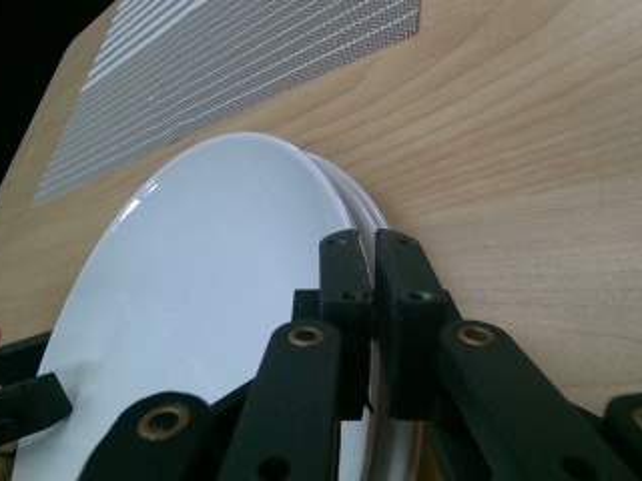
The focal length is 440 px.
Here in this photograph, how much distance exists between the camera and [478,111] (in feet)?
0.498

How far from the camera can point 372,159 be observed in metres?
0.175

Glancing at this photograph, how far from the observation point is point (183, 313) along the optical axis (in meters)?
0.204

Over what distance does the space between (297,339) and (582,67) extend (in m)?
0.127

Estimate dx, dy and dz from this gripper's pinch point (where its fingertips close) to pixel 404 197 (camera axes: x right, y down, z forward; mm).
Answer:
(19, -22, 46)

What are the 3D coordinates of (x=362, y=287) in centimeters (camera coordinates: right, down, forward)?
(0.8, 0.9, 8.0)

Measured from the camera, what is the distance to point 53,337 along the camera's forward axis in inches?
8.88

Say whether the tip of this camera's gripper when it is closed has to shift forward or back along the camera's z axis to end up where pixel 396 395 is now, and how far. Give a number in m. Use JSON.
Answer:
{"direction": "back", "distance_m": 0.034}

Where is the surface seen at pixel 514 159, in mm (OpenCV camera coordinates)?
(61, -26, 136)

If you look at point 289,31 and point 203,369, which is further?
point 289,31

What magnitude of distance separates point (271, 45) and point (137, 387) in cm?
20.5

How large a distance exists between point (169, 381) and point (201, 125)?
16.4 centimetres

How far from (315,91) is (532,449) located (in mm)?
198

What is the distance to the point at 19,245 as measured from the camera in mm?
439

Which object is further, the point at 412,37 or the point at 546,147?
the point at 412,37

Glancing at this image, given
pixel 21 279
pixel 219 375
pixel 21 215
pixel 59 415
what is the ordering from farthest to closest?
pixel 21 215, pixel 21 279, pixel 59 415, pixel 219 375

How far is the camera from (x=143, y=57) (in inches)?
16.54

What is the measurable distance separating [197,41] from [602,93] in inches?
12.11

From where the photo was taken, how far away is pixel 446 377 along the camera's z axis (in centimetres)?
6.8

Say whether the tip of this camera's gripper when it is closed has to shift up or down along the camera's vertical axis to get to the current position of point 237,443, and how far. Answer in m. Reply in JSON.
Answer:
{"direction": "down", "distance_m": 0.017}

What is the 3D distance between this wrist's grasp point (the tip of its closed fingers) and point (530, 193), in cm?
5.8

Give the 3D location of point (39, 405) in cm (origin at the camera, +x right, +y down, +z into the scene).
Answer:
(-12.7, 7.4, 19.7)

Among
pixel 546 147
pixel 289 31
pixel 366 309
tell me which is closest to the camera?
pixel 366 309

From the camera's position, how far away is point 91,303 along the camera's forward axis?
8.96 inches

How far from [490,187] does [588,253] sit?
0.036 metres

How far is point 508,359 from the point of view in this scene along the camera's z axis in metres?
0.064

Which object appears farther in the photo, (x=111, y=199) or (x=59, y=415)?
(x=111, y=199)
